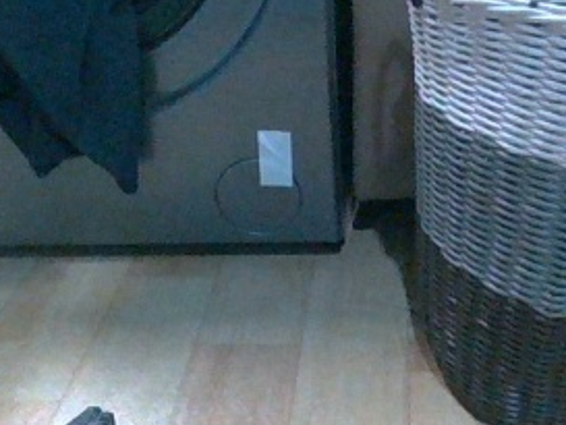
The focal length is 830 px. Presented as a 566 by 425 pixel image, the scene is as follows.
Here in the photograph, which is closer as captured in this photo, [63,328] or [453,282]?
[453,282]

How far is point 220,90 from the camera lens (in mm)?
923

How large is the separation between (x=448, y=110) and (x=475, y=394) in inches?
11.73

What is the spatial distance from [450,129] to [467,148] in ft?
0.08

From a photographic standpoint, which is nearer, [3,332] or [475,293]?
[475,293]

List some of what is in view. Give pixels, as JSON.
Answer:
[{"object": "clothes", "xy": [69, 52]}]

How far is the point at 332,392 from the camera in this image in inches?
35.05

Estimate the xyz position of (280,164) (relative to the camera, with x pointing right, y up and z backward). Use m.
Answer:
(-0.001, 0.054, -0.962)

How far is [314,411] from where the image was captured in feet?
2.85

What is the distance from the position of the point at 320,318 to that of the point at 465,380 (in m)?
0.23

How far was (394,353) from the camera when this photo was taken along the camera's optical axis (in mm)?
936

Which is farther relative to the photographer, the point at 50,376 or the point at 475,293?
the point at 50,376

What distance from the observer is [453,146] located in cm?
71.6

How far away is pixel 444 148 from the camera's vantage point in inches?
28.61

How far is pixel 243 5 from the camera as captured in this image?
34.58 inches

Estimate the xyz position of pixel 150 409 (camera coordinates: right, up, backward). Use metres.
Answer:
(-0.139, -0.210, -0.890)

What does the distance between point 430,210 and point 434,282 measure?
0.271 ft

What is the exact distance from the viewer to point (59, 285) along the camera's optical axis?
1.10 metres
